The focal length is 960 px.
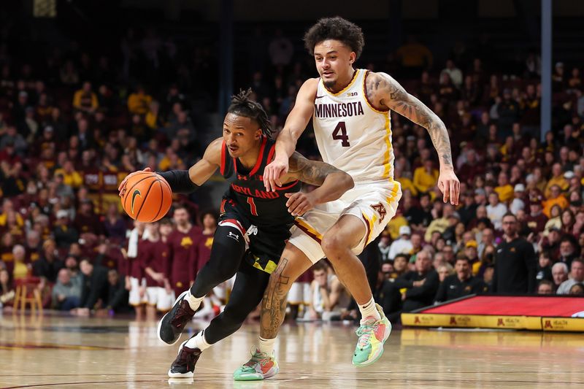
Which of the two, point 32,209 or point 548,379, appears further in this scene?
point 32,209

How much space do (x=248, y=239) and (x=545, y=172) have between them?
9.74 metres

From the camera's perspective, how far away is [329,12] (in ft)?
83.8

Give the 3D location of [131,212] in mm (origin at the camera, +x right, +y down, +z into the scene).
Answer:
(-1016, 116, 6074)

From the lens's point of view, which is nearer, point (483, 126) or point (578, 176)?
point (578, 176)

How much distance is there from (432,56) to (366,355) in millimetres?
17789

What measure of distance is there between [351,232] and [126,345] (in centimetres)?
388

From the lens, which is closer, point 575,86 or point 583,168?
point 583,168

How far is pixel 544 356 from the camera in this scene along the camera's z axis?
25.9 feet

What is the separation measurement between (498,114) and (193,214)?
608cm

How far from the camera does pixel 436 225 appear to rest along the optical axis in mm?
14656

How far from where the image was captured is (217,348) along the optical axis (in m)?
8.82

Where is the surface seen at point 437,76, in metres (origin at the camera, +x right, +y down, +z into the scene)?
(3.11, -2.51, 20.44)

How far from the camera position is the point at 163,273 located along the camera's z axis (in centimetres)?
1565

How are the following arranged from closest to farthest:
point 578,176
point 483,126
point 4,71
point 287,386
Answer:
point 287,386 → point 578,176 → point 483,126 → point 4,71

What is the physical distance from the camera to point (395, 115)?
59.1 ft

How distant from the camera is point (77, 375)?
6.18 meters

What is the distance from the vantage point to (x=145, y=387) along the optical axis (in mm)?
5586

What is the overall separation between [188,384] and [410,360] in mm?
2290

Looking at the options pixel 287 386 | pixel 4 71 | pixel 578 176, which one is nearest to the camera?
pixel 287 386

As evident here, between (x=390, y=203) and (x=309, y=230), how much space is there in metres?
0.56

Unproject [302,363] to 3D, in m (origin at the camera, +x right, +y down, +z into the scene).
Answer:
(0.08, 1.30, 7.36)

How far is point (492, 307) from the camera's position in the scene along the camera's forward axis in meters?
11.5
